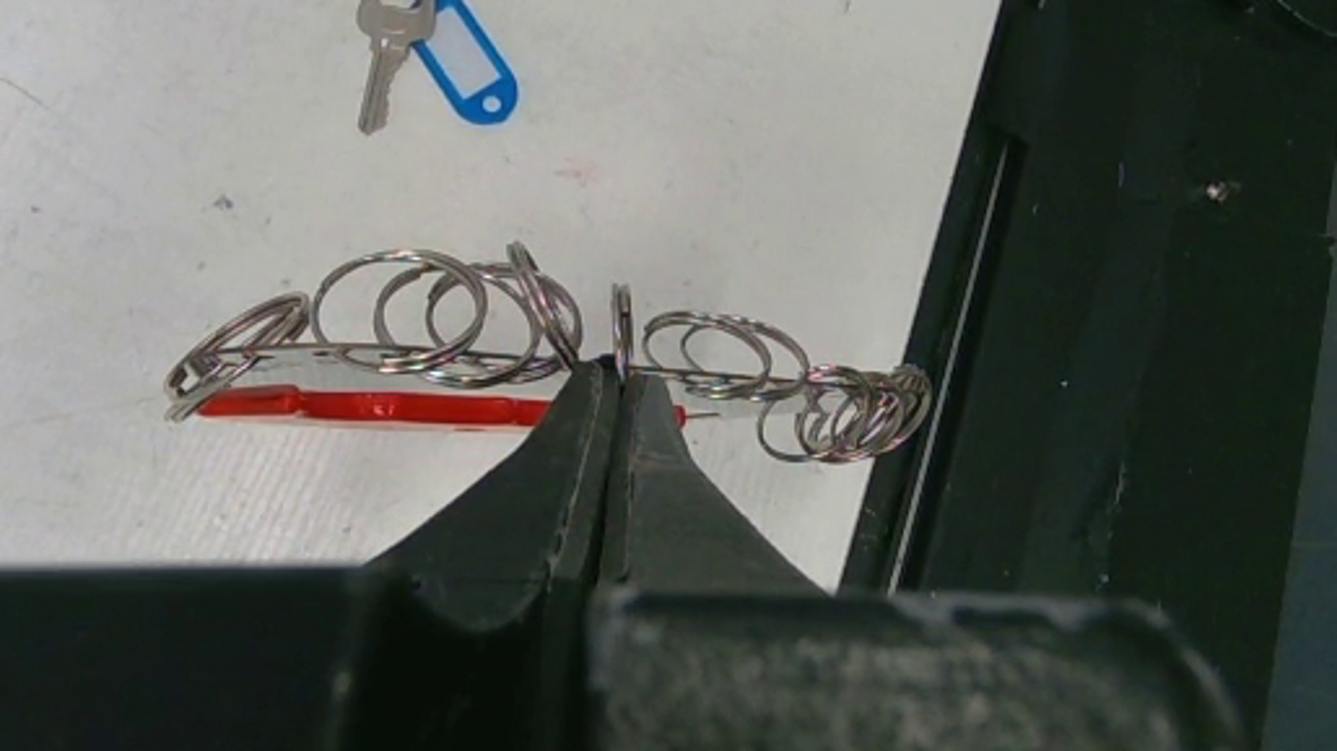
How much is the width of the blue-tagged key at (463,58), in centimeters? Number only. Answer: 2.2
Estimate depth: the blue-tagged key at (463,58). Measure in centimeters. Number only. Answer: 33.4
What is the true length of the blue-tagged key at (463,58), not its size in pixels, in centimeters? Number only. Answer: 4.0
